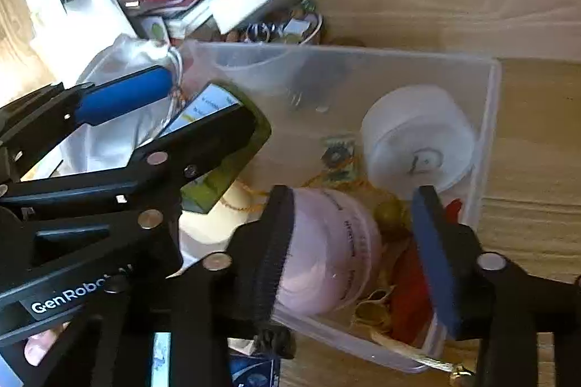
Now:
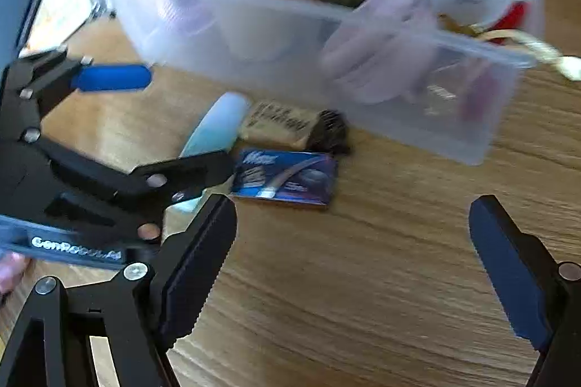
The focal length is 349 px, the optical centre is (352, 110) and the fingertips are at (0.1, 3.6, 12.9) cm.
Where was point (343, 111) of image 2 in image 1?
[284, 323]
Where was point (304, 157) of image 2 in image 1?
[250, 362]
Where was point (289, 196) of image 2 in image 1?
out of view
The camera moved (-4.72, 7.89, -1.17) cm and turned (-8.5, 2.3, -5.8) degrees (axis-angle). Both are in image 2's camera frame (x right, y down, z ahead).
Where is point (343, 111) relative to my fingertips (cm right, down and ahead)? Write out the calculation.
In image 1: (284, 323)
Lens distortion: too large to triangulate
Depth: about 17.7 cm
Right of the camera = (x - centre x) * depth / focal length = (343 - 352) * 17.7 / 349 = -0.5 cm
Down from the camera = (y - centre y) * depth / focal length = (111 - 110) * 17.7 / 349 = 0.1 cm
From the fingertips = (right, down, depth) - fingertips = (-0.5, 0.1, 17.7) - (0.1, 3.6, 12.9) = (-0.6, -3.5, 4.8) cm
Is that point where the fingertips would close? no
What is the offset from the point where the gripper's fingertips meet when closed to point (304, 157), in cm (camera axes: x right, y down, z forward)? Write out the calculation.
In image 1: (250, 362)
Lens distortion: too large to triangulate
Depth: about 16.6 cm
Right of the camera = (x - centre x) * depth / focal length = (304 - 352) * 16.6 / 349 = -2.3 cm
Down from the camera = (y - centre y) * depth / focal length = (157 - 110) * 16.6 / 349 = 2.2 cm
From the fingertips = (right, down, depth) - fingertips = (-2.3, 2.2, 16.6) - (0.1, 3.6, 12.9) = (-2.4, -1.4, 3.7) cm
Is that point where the fingertips would close? no
